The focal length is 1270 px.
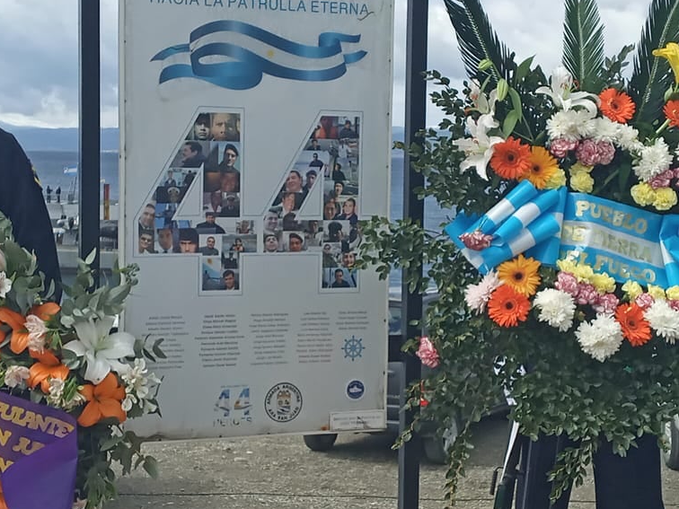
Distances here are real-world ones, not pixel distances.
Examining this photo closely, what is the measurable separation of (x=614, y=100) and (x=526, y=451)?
4.64 ft

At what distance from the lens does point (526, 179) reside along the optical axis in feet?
13.4

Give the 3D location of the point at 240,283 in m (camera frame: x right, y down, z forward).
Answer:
(-0.37, 0.11, 4.72)

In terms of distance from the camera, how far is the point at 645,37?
4496 mm

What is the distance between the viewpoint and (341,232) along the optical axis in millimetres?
4839

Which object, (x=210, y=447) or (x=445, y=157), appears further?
(x=210, y=447)

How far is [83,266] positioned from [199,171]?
92 cm

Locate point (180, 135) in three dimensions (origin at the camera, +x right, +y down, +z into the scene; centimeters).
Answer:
(-57, -43, 460)

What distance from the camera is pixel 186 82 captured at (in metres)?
4.61

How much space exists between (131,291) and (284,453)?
8808mm

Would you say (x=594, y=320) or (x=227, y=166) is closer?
(x=594, y=320)

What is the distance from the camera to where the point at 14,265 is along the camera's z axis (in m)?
3.68

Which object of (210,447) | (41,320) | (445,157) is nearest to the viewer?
(41,320)

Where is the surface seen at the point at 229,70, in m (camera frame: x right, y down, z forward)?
(-0.40, -0.67, 4.65)

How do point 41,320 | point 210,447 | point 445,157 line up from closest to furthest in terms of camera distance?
point 41,320
point 445,157
point 210,447

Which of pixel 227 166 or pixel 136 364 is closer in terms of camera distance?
pixel 136 364

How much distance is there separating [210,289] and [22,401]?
118cm

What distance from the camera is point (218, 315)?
15.4 feet

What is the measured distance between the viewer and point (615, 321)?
12.6ft

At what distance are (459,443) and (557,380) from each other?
0.43 meters

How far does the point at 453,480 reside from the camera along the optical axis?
4.37 metres

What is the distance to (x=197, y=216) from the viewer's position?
465 centimetres

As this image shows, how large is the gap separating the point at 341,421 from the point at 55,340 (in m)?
1.56
